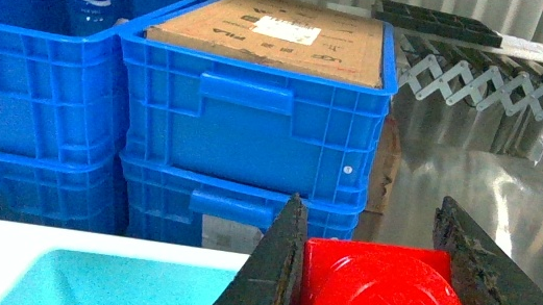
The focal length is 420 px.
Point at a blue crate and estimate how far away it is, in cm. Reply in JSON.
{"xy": [289, 132], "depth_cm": 47.9}
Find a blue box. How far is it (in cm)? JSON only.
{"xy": [85, 198], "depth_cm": 50.5}
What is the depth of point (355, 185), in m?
0.508
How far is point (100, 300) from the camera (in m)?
0.330
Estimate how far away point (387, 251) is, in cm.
8.1
